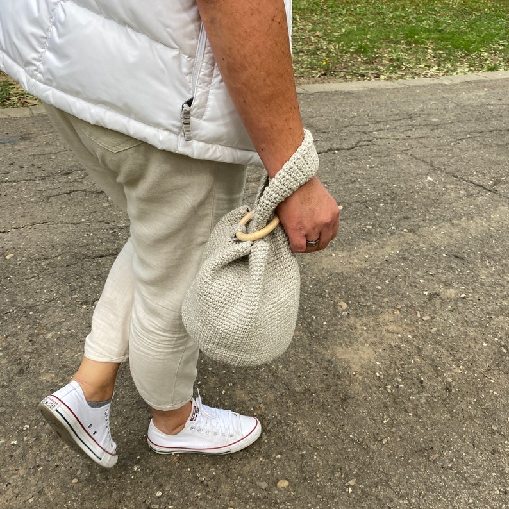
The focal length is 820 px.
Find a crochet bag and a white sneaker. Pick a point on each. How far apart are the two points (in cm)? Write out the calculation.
Crochet bag: at (249, 277), depth: about 143.0 cm
White sneaker: at (207, 433), depth: about 189.6 cm
Gap across the image: about 38.8 cm
Depth gap = 189.6 - 143.0 = 46.6 cm
Straight-line distance = sqrt(gap across the image^2 + depth gap^2) = sqrt(38.8^2 + 46.6^2) = 60.6 cm
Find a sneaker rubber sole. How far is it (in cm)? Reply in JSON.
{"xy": [74, 431], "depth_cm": 164.4}
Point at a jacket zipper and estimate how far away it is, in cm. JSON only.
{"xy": [194, 83], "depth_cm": 134.6}
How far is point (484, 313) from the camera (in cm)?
243.7
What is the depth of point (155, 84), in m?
1.338
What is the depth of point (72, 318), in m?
2.316
